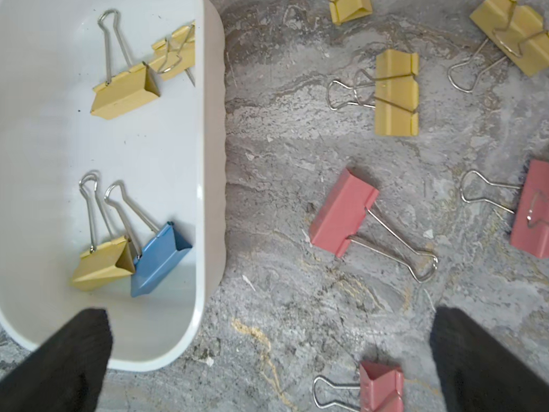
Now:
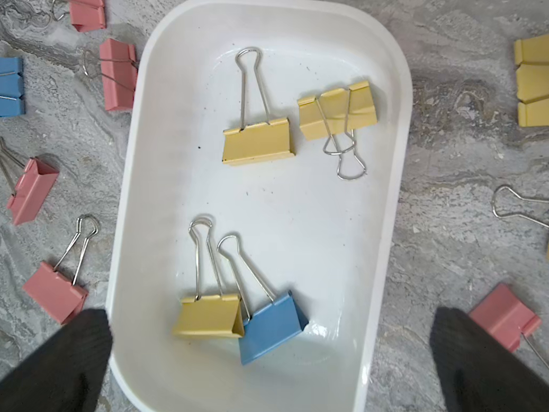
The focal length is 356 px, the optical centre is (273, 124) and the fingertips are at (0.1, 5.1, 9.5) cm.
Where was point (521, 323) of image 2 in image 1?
[363, 199]
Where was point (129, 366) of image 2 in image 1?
[23, 320]
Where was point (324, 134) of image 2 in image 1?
[179, 71]
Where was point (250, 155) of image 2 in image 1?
[111, 102]
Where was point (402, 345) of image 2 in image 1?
[274, 247]
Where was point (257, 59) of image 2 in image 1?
[115, 18]
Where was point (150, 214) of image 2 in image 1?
[28, 178]
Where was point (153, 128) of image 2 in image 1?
[15, 94]
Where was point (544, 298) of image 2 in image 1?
[382, 172]
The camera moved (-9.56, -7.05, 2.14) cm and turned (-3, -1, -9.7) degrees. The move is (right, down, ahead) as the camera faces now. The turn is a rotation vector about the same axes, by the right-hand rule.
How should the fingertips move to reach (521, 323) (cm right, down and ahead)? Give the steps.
Same point in image 1: (363, 199)
Lens distortion: small
With the camera's turn undone = (363, 199) rotated by (3, 1, 9.7) degrees = (356, 195)
Parallax in x = 356 - 521 = -165 px
Pixels from centre = 356 - 273 = 83 px
Depth = (focal length × move right - pixels from centre × move ahead) / parallax = (356 × (-9.56) - 83 × 2.14) / (-165) = (-3403.36 - 177.62) / (-165) = -3580.98 / (-165) = 21.7 cm
Right of the camera ≈ 15.2 cm
Down from the camera ≈ 11.4 cm
Offset = (right, down, depth) - fingertips = (15.2, 11.4, 21.7) - (0.1, 5.1, 9.5) = (15.1, 6.3, 12.2) cm
Would closing now pinch that exact spot? no
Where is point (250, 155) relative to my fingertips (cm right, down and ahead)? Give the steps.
Same point in image 1: (111, 102)
Lens distortion: small
With the camera's turn undone = (111, 102) rotated by (3, 1, 9.7) degrees = (125, 57)
Parallax in x = 125 - 250 = -125 px
Pixels from centre = 125 - 273 = -148 px
Depth = (focal length × move right - pixels from centre × move ahead) / parallax = (356 × (-9.56) - (-148) × 2.14) / (-125) = (-3403.36 - (-316.72)) / (-125) = -3086.64 / (-125) = 24.7 cm
Right of the camera = (x - centre x) × depth / focal length = (250 - 273) × 24.7 / 356 = -1.6 cm
Down from the camera = (y - centre y) × depth / focal length = (155 - 124) × 24.7 / 356 = 2.2 cm
Offset = (right, down, depth) - fingertips = (-1.6, 2.2, 24.7) - (0.1, 5.1, 9.5) = (-1.7, -2.9, 15.2) cm
Would closing now pinch that exact spot? no
